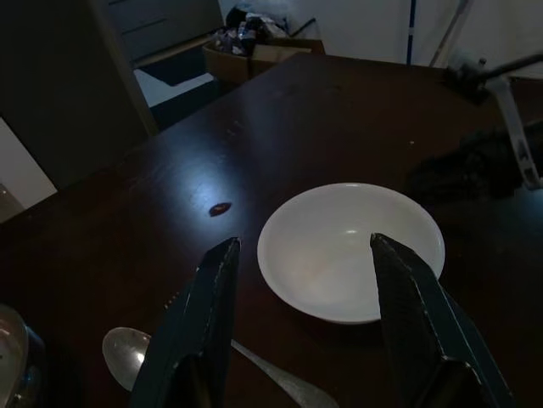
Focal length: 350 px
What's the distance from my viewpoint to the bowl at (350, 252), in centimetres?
34.6 cm
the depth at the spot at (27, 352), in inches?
9.9 in
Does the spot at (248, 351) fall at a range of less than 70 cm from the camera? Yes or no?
Yes
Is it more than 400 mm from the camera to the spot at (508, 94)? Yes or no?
No
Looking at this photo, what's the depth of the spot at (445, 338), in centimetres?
6.8 cm
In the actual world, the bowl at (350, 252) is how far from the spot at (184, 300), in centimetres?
28.5 cm
